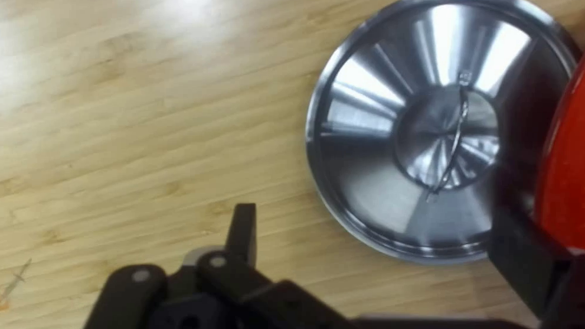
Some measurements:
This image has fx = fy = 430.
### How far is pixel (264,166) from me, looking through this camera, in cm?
20.5 cm.

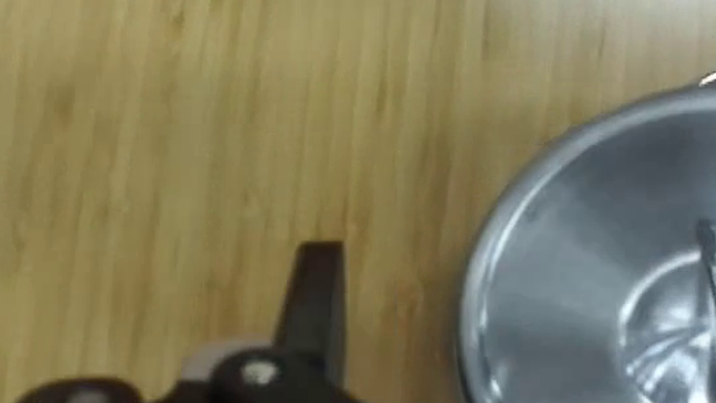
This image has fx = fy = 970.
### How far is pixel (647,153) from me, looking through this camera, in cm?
21.5 cm.

